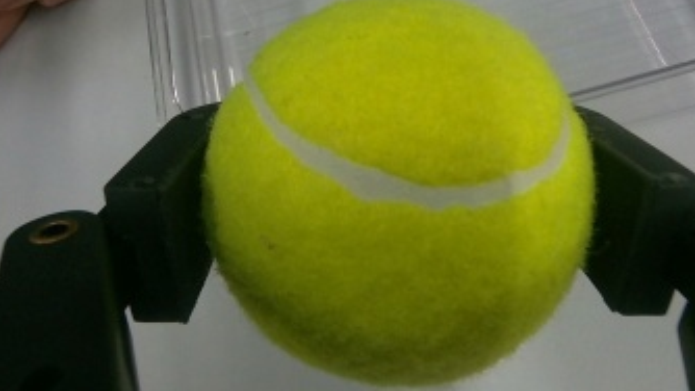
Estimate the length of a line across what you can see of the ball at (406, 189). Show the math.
Physical size ≈ 6.4 cm
Opposite edges: (204, 189), (591, 189)
Size in the image = 591 - 204 = 387 px
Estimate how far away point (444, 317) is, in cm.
6.2
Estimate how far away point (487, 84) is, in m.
0.066
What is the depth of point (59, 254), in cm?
6.4
